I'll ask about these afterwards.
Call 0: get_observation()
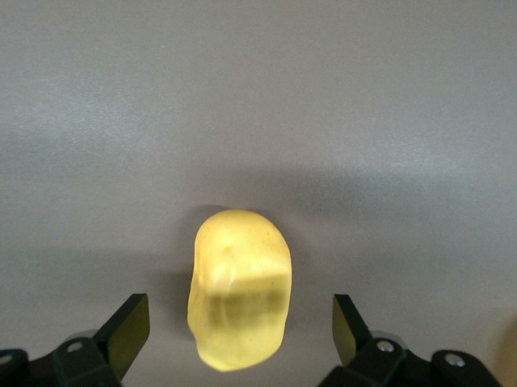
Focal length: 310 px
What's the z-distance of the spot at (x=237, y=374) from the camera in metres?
~0.211 m.

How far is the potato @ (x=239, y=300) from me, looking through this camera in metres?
~0.154 m.

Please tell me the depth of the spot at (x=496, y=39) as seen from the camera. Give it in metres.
~0.201 m.

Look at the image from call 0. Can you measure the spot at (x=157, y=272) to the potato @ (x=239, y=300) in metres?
~0.070 m.

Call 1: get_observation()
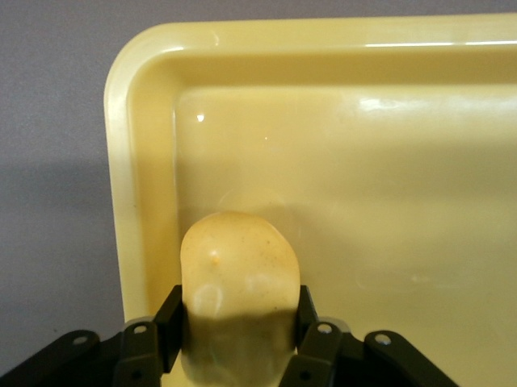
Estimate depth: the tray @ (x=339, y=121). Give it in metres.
~0.175 m.

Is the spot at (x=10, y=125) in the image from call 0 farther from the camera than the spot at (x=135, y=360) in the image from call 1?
Yes.

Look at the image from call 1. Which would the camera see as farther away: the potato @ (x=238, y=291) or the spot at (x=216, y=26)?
The spot at (x=216, y=26).

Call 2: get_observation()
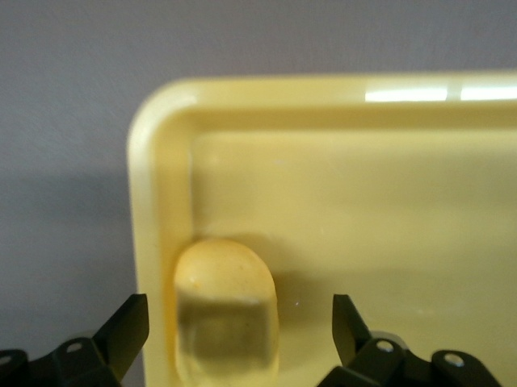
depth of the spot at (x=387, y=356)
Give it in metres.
~0.099 m.

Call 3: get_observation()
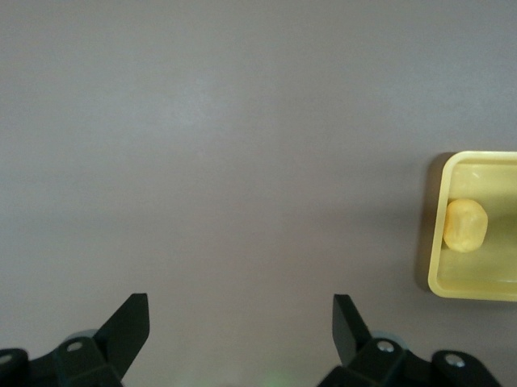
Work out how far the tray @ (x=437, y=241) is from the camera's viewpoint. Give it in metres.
~0.542 m.

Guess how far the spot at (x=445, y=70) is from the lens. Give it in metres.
~0.506 m.

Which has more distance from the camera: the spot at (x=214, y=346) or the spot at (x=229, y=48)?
The spot at (x=214, y=346).

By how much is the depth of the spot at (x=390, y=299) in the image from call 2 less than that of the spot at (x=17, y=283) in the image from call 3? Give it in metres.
0.478 m.

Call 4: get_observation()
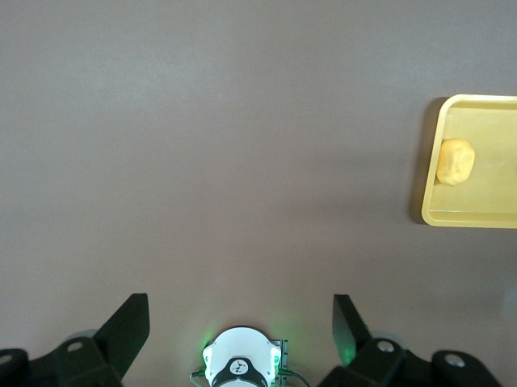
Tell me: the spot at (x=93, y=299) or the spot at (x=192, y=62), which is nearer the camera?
The spot at (x=192, y=62).

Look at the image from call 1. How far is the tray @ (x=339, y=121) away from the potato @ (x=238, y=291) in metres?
~0.109 m.

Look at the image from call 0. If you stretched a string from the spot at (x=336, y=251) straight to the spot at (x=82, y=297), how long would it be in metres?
~0.166 m.

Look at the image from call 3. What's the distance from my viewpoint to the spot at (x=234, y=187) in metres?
~0.581 m.

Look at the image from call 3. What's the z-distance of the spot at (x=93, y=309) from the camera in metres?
~0.667 m.

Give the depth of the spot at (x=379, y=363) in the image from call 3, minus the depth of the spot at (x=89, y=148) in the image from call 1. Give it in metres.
-0.094 m.

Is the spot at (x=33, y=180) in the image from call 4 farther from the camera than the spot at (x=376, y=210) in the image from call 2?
Yes.

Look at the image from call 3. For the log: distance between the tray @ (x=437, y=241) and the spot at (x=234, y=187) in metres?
~0.371 m.

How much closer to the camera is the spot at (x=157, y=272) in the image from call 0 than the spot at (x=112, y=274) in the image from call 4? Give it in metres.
0.508 m.

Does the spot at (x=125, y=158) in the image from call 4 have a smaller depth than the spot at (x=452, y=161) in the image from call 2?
No.

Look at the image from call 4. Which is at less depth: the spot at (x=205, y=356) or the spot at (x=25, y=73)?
The spot at (x=25, y=73).

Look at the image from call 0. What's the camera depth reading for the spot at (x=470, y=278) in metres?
~0.220 m.

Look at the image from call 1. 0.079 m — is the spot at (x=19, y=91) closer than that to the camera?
No.

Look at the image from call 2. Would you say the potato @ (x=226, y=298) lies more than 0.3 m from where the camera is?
No.

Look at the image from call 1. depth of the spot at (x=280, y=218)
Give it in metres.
~0.188 m.

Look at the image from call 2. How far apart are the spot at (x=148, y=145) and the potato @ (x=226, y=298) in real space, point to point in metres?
~0.094 m.

